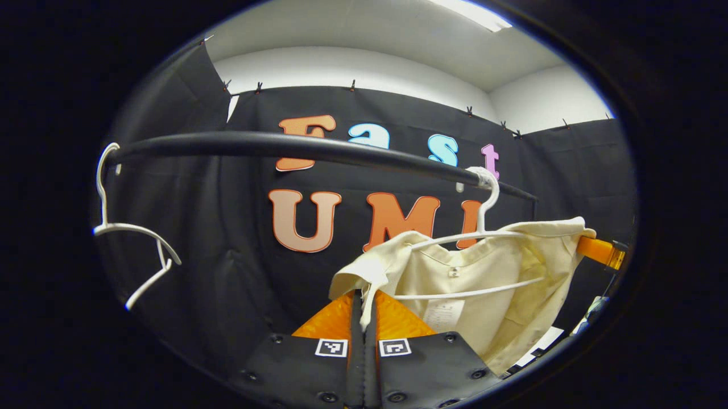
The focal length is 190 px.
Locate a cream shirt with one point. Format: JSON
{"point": [489, 278]}
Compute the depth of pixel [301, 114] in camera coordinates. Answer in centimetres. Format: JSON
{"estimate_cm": 79.9}
